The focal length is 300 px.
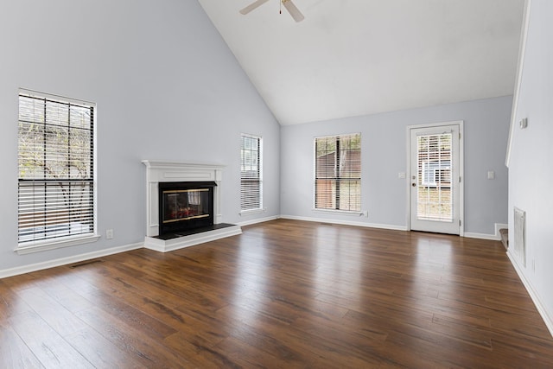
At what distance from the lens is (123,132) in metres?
4.39

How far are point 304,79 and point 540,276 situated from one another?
5.08 m

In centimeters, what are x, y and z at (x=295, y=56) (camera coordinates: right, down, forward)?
(38, -251, 581)

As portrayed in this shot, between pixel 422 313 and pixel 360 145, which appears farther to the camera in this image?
pixel 360 145

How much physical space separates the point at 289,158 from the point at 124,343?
623 cm

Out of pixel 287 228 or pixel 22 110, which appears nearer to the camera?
pixel 22 110

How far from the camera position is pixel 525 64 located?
2.99 m

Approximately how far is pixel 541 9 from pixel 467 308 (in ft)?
8.42

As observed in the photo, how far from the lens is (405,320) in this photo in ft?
7.48

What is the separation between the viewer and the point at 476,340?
2.01 meters

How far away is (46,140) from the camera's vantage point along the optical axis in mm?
3682

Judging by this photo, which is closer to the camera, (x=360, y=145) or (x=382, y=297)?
(x=382, y=297)

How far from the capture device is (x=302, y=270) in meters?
3.54

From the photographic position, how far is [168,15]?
4977 millimetres

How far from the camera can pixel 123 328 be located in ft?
7.08

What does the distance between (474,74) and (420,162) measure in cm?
176

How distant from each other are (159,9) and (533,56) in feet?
16.6

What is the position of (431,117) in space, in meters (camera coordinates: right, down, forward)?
(3.06, -1.33, 5.84)

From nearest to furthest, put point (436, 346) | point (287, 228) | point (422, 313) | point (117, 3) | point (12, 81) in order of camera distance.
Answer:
point (436, 346) → point (422, 313) → point (12, 81) → point (117, 3) → point (287, 228)

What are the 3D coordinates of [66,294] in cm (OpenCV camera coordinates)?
(-200, 105, 281)

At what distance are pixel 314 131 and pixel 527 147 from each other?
485 centimetres

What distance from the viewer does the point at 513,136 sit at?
141 inches

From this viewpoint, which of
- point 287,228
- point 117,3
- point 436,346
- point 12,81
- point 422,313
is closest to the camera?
point 436,346
